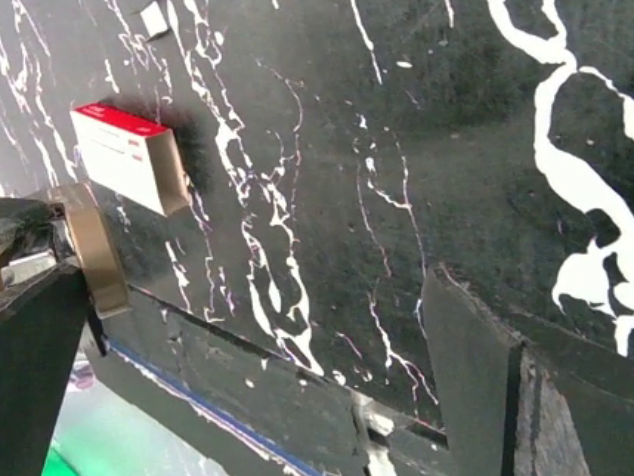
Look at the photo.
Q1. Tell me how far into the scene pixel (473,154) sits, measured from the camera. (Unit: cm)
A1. Close to 17.0 centimeters.

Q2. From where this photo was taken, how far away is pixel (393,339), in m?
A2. Pixel (393,339) sits about 0.231 meters away.

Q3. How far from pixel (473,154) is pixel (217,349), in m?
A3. Just about 0.218 meters.

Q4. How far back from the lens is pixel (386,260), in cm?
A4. 21.5 centimeters or so.

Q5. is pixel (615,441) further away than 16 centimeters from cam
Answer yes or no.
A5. No.

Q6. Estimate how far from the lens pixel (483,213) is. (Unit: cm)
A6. About 17.7 centimeters.

